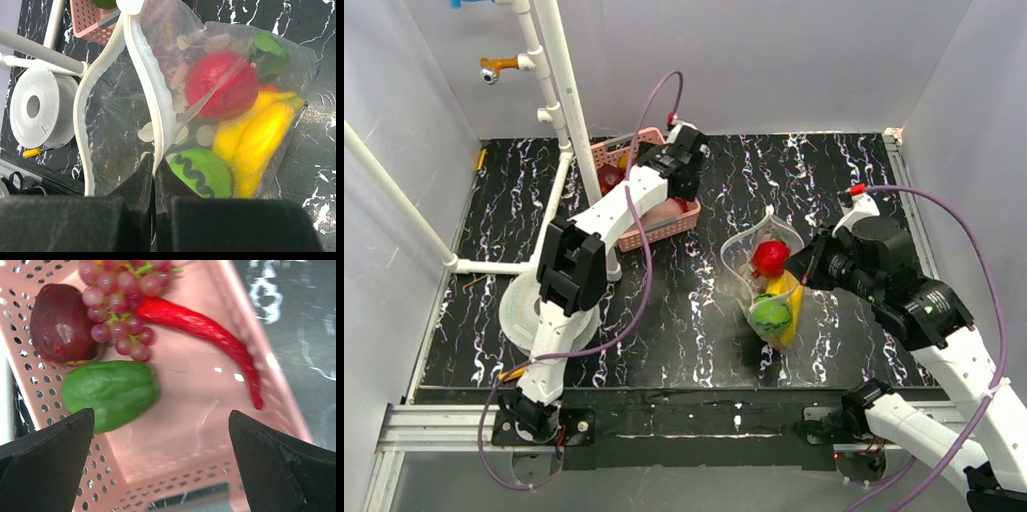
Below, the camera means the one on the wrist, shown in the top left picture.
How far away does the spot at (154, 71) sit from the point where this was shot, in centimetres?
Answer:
Looks like 12.6 centimetres.
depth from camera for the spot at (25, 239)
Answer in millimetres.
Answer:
Roughly 30 millimetres.
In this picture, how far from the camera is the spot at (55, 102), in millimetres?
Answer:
Approximately 483 millimetres.
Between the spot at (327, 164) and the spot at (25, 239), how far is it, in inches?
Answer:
About 14.5 inches apart.
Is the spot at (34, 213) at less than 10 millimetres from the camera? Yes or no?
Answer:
No
